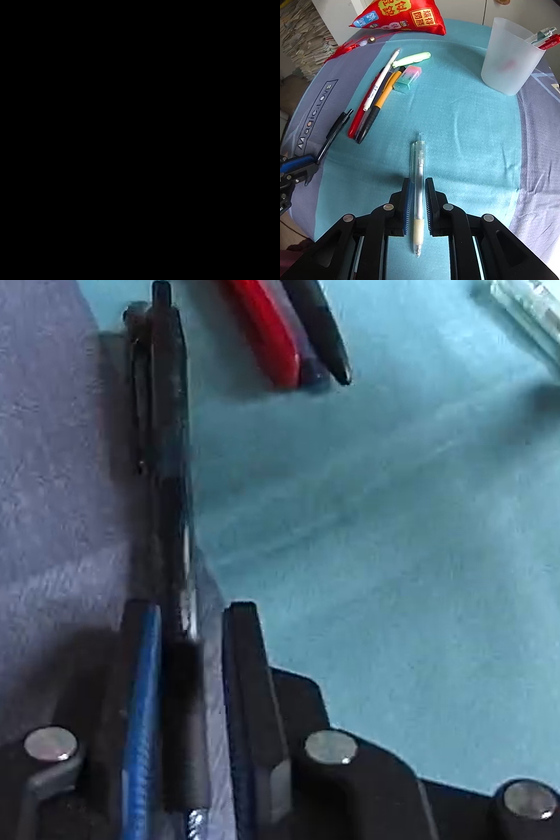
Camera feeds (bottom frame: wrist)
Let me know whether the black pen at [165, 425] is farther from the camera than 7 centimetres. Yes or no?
Yes.
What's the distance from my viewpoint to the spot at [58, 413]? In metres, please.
Approx. 0.145 metres.
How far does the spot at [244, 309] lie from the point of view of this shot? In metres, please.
Approx. 0.165 metres.
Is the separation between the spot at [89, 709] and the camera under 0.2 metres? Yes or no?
Yes.
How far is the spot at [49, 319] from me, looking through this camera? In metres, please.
Approx. 0.153 metres.
